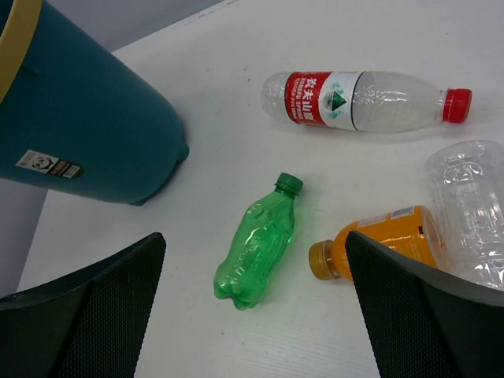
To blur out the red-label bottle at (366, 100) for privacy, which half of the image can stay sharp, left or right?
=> Left.
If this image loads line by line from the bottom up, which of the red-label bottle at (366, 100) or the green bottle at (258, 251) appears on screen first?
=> The green bottle.
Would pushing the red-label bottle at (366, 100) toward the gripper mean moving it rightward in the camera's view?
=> No.
